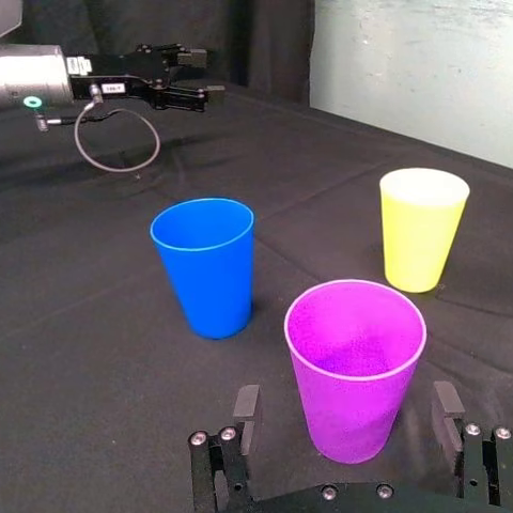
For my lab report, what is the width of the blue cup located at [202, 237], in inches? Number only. 2.1
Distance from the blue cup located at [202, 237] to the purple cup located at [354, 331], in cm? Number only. 13.6
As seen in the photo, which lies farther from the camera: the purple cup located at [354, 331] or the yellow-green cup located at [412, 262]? yellow-green cup
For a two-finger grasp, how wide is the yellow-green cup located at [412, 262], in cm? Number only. 5.3
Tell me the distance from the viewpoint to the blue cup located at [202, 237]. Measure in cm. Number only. 30.0
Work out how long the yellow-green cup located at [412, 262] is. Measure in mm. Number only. 96
